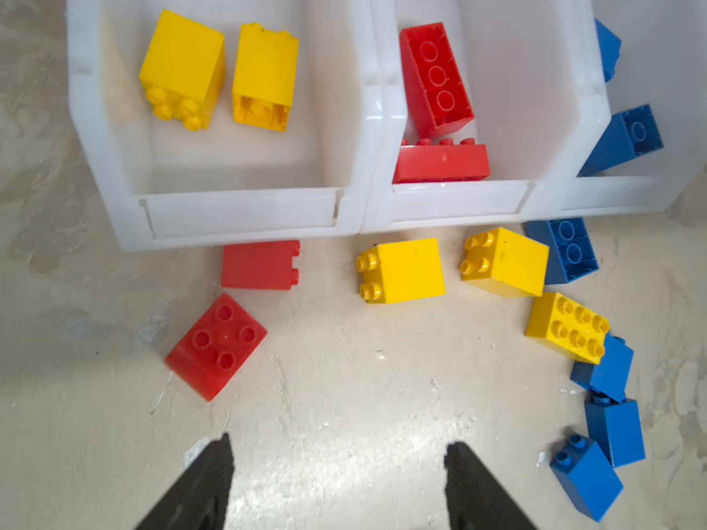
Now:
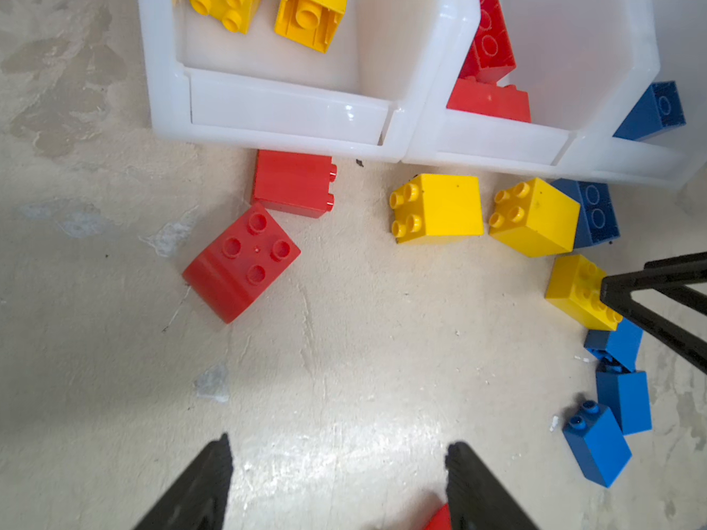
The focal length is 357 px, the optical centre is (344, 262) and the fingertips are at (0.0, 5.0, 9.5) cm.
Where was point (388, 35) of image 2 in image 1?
[334, 120]
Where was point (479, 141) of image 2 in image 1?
[433, 206]
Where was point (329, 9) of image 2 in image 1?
[278, 103]
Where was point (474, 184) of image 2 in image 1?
[433, 245]
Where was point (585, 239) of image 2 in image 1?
[559, 278]
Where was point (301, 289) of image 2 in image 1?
[275, 359]
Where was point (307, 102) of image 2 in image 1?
[257, 204]
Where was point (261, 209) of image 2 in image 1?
[227, 299]
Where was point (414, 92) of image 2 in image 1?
[357, 180]
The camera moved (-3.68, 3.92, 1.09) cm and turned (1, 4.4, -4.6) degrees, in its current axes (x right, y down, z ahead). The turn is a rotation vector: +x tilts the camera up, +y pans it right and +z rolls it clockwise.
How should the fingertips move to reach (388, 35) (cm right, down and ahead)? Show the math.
Same point in image 1: (334, 120)
Lens distortion: small
Without the rotation = (334, 120) rotated by (-1, -4.4, 4.6) degrees = (318, 125)
Disparity in y = 125 - 35 = 90 px
Pixels from centre = 125 - 262 = -137 px
Depth = (focal length * move down - pixels from centre * move ahead) / disparity = (357 * 3.92 - (-137) * 1.09) / 90 = (1399.44 - (-149.33)) / 90 = 1548.77 / 90 = 17.2 cm
Right of the camera ≈ 2.2 cm
Down from the camera ≈ -10.3 cm
From the fingertips = (right, down, depth) - fingertips = (2.2, -10.3, 17.2) - (0.0, 5.0, 9.5) = (2.2, -15.3, 7.7) cm
Is that point where the fingertips would close? no
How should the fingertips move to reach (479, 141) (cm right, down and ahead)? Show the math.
Same point in image 1: (433, 206)
Lens distortion: small
Without the rotation = (433, 206) rotated by (-1, -4.4, 4.6) degrees = (408, 219)
Disparity in y = 219 - 141 = 78 px
Pixels from centre = 219 - 262 = -43 px
Depth = (focal length * move down - pixels from centre * move ahead) / disparity = (357 * 3.92 - (-43) * 1.09) / 78 = (1399.44 - (-46.87)) / 78 = 1446.31 / 78 = 18.5 cm
Right of the camera ≈ 7.1 cm
Down from the camera ≈ -5.9 cm
From the fingertips = (right, down, depth) - fingertips = (7.1, -5.9, 18.5) - (0.0, 5.0, 9.5) = (7.1, -10.9, 9.0) cm
Is that point where the fingertips would close? no
